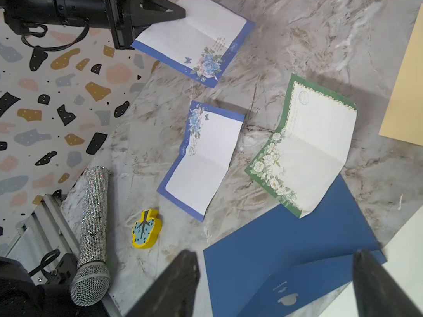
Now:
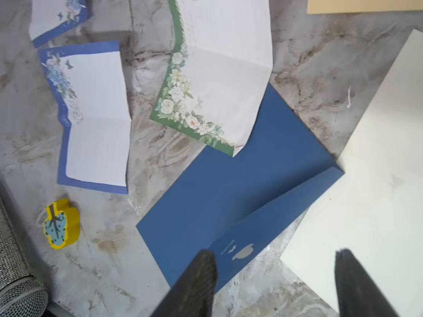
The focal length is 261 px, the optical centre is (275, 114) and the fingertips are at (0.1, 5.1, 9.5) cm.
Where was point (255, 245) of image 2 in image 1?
[298, 298]
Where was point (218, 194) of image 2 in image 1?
[277, 245]
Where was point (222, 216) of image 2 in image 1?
[275, 266]
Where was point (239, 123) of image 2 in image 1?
[310, 195]
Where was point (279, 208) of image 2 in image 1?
[326, 271]
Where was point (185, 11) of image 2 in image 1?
[294, 109]
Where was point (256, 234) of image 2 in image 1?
[302, 288]
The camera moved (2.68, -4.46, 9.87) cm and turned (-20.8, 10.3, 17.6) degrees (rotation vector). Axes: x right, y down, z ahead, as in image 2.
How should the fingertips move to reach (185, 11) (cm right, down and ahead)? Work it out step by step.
Same point in image 1: (294, 109)
Lens distortion: small
Without the rotation = (294, 109) rotated by (20.8, -10.3, -17.6) degrees = (229, 12)
Shift in x = 229 - 185 = 44 px
Pixels from centre = 229 - 275 = -46 px
Depth = (focal length * move right - pixels from centre * move ahead) / shift = (261 * 2.68 - (-46) * 9.87) / 44 = (699.48 - (-454.02)) / 44 = 1153.5 / 44 = 26.2 cm
Right of the camera ~ -9.1 cm
Down from the camera ~ -9.6 cm
From the fingertips = (right, down, depth) - fingertips = (-9.1, -9.6, 26.2) - (0.1, 5.1, 9.5) = (-9.2, -14.7, 16.7) cm
Between the fingers? no
